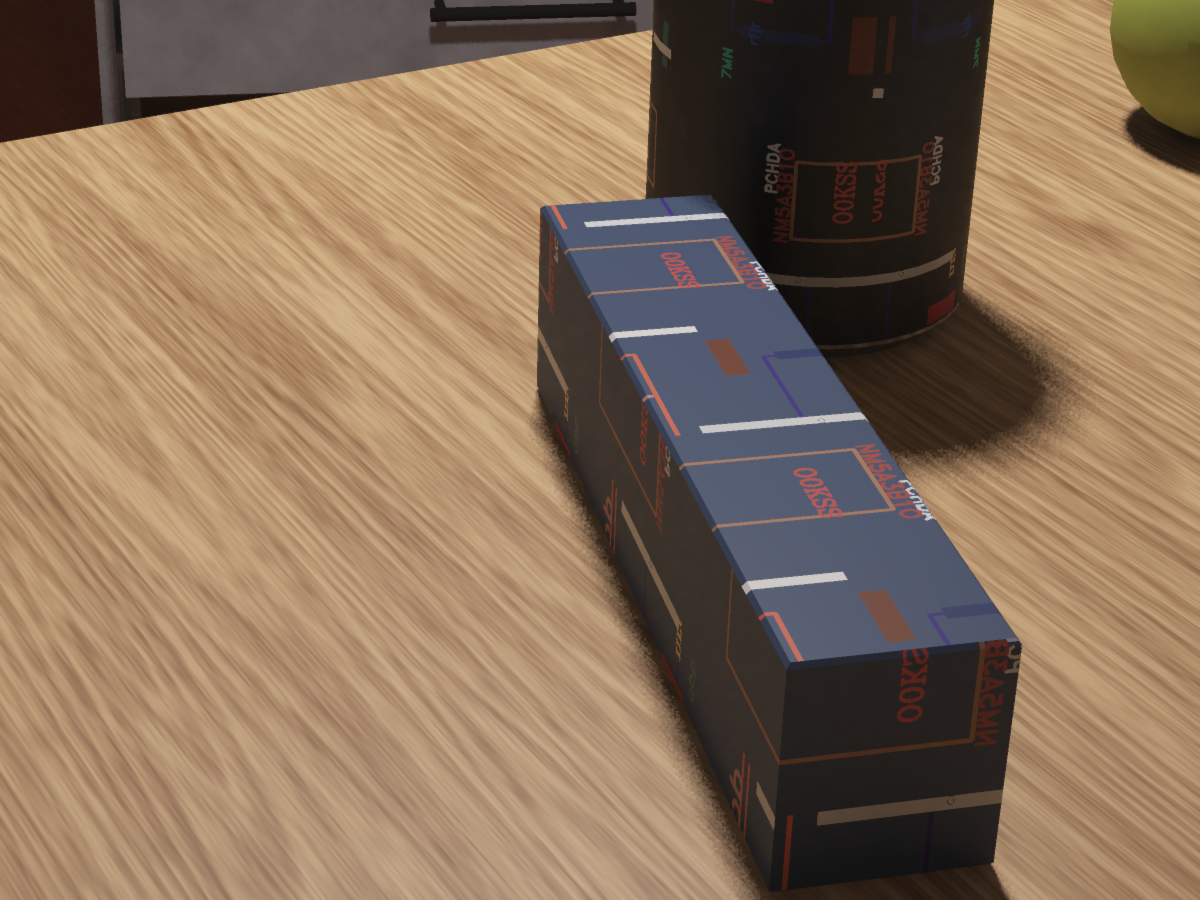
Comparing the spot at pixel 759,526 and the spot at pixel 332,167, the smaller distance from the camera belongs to the spot at pixel 759,526.
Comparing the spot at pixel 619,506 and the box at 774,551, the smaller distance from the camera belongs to the box at 774,551.
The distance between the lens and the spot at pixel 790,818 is 0.381 meters.
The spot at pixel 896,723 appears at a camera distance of 0.377 meters.
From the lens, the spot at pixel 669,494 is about 0.428 meters away.
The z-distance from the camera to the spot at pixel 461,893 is 0.386 meters.
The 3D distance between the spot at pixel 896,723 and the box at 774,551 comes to 0.036 meters.
